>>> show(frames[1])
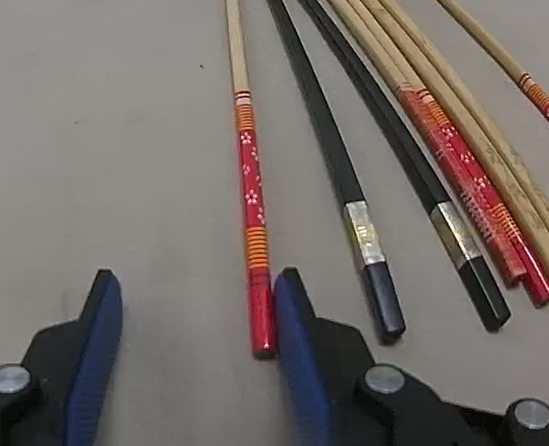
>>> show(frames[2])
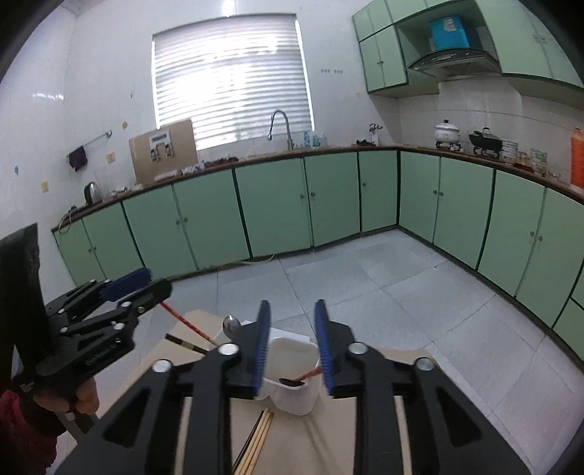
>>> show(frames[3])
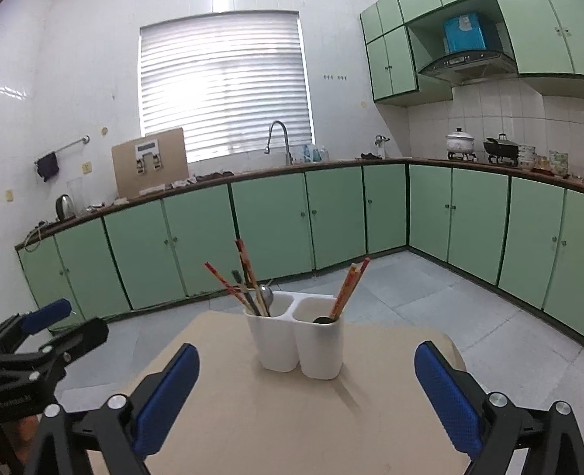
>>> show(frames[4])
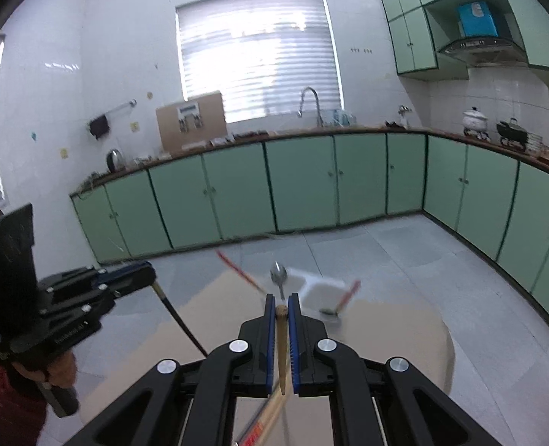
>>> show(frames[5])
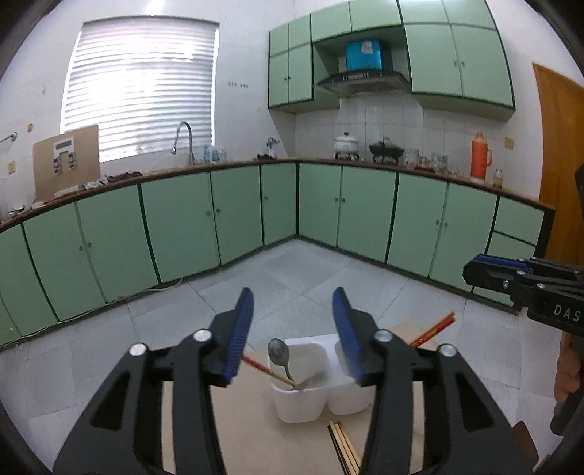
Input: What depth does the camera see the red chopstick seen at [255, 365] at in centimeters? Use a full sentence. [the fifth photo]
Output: The depth of the red chopstick seen at [255, 365] is 19.0 cm.
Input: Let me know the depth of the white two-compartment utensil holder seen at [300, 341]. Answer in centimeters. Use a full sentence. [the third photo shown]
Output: The distance between the camera and the white two-compartment utensil holder seen at [300, 341] comes out to 36.9 cm.
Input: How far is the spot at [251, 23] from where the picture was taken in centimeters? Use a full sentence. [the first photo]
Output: Seen from the camera, the spot at [251, 23] lies at a depth of 19.7 cm.
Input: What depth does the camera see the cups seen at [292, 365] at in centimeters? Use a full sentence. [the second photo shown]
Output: In camera coordinates, the cups seen at [292, 365] have a depth of 26.9 cm.
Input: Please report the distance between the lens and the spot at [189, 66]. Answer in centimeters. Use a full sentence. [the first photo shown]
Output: From the lens, the spot at [189, 66] is about 17.8 cm away.
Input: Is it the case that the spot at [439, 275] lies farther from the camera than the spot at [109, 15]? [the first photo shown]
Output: no
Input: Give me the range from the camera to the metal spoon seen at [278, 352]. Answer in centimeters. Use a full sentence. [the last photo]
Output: The image puts the metal spoon seen at [278, 352] at a depth of 24.2 cm.
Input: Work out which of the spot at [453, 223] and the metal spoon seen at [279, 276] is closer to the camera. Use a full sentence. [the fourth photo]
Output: The spot at [453, 223] and the metal spoon seen at [279, 276] differ in depth, and the closer of them is the metal spoon seen at [279, 276].
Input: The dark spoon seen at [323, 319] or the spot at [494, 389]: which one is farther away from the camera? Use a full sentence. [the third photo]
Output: Measured from the camera, the farther of the dark spoon seen at [323, 319] and the spot at [494, 389] is the spot at [494, 389].
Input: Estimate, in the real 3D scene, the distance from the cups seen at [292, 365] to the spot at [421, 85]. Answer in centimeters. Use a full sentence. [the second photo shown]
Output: The segment joining the cups seen at [292, 365] and the spot at [421, 85] has a length of 223.6 cm.
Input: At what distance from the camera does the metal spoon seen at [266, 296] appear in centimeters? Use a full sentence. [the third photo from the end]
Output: The distance between the camera and the metal spoon seen at [266, 296] comes out to 44.6 cm.
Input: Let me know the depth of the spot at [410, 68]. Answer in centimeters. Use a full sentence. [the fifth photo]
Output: The spot at [410, 68] lies at roughly 108.4 cm from the camera.
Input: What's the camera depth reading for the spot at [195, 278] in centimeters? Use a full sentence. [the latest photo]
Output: The spot at [195, 278] appears at a camera distance of 153.8 cm.
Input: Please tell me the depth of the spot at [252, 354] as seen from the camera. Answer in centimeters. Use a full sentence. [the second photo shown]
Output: As far as I can tell, the spot at [252, 354] is 7.7 cm from the camera.
